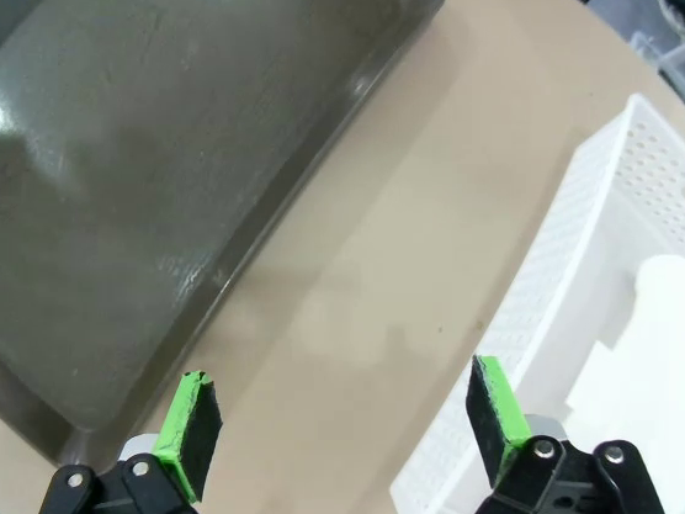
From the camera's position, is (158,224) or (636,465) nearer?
(636,465)

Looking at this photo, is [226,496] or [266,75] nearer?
[226,496]

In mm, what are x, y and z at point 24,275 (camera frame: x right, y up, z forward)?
(-192, -9, 222)

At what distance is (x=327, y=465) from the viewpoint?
24.1 cm

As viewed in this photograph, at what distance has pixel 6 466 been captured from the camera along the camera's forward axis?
0.206 metres

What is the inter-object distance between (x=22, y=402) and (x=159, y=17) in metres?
0.259

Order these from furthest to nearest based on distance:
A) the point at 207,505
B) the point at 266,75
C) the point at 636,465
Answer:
the point at 266,75 > the point at 207,505 > the point at 636,465

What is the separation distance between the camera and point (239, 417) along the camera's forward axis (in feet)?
0.778

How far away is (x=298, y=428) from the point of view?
24.1 centimetres

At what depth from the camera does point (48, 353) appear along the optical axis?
0.221 meters

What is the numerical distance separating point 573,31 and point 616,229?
0.551 feet

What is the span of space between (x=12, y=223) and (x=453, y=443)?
28.6 cm

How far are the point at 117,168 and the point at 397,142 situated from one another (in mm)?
170

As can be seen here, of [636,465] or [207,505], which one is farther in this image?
[207,505]

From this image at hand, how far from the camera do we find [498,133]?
11.07 inches

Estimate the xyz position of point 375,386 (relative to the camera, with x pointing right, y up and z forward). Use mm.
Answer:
(19, -74, 250)

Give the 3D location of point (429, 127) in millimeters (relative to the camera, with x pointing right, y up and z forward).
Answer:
(55, 83, 275)

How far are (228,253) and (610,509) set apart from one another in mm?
216

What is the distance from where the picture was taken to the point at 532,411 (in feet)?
0.858

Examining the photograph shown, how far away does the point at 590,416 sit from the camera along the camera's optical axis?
0.264 m

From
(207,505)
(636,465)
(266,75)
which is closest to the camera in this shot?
(636,465)

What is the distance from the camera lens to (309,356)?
247 mm

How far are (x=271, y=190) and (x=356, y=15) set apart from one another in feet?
0.445
